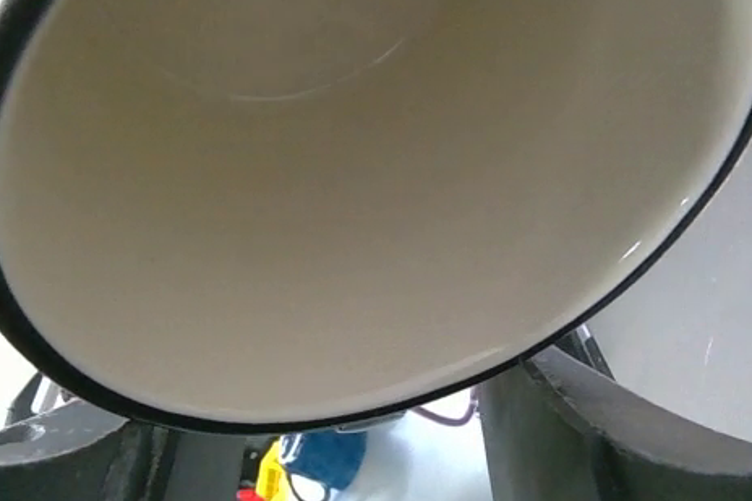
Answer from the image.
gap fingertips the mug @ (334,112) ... 5.3 centimetres
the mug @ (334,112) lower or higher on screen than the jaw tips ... higher
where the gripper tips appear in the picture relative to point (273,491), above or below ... above
